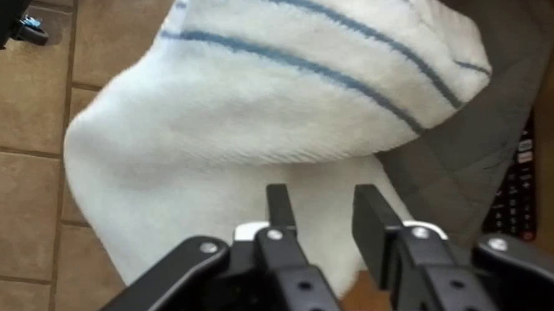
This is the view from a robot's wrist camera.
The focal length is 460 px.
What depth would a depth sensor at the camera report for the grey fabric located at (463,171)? The depth is 37.3cm.
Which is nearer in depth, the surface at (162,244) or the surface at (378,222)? It's the surface at (378,222).
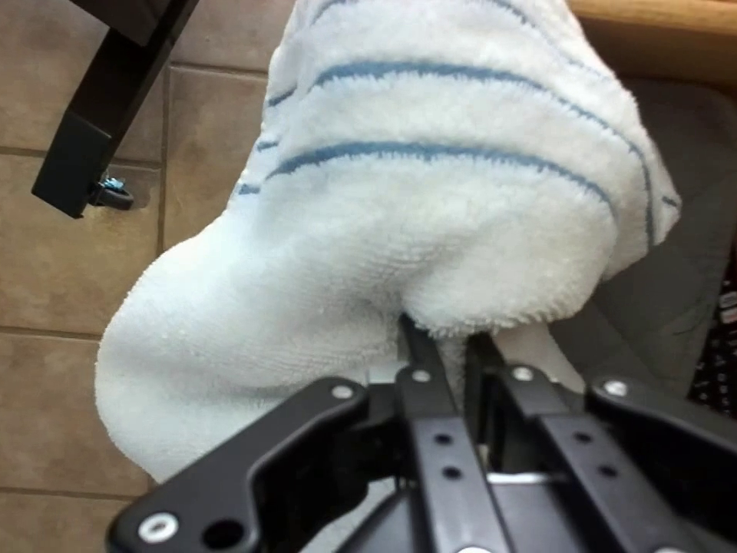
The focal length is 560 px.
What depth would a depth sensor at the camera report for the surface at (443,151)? The depth is 14.9cm.
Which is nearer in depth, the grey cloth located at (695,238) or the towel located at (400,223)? It's the towel.
